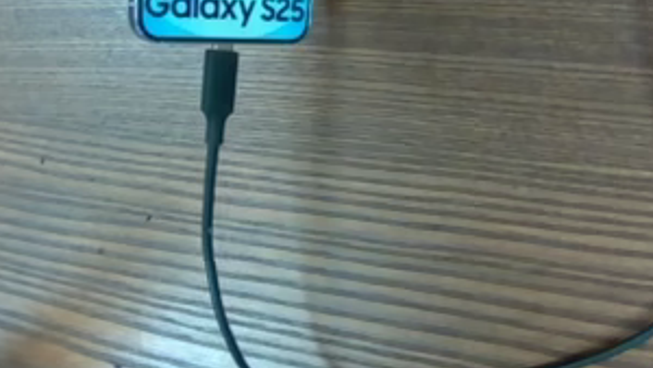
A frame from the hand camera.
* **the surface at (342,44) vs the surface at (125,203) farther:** surface at (125,203)
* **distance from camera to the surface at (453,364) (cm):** 29
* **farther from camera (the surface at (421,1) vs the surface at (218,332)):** surface at (218,332)
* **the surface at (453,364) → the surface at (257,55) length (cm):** 15
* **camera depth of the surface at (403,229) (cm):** 29
